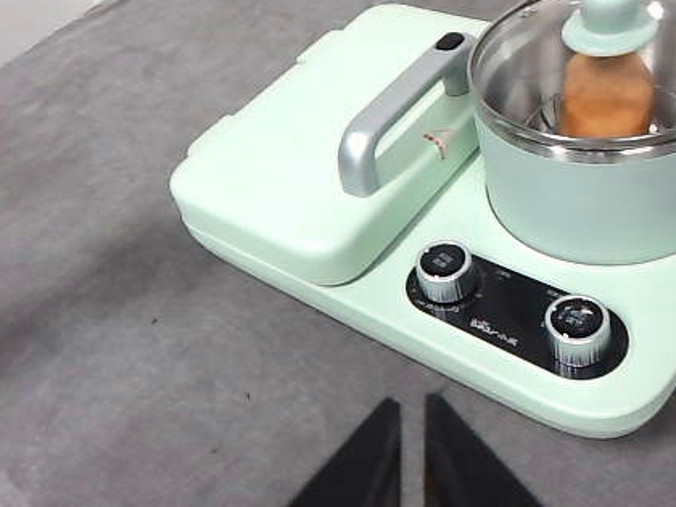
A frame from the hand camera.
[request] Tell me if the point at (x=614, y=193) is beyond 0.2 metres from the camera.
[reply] yes
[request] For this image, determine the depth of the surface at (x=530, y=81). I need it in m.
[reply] 0.436 metres
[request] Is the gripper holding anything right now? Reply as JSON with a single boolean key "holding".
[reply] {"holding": false}
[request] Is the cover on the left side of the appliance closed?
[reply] Yes, it's closed.
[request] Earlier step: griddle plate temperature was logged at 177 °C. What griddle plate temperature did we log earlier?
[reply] The griddle plate was logged at 177 °C.
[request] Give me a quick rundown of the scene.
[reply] A mint-green countertop cooking appliance sits on a grey surface, with a closed hinged cover on one side and a pot on the other. The front has a black panel with two silver-rimmed knobs, and something orange-brown shows in the pot area. Dark gripper fingers are at the bottom edge of the view.
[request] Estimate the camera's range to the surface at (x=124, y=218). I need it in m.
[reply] 0.641 metres
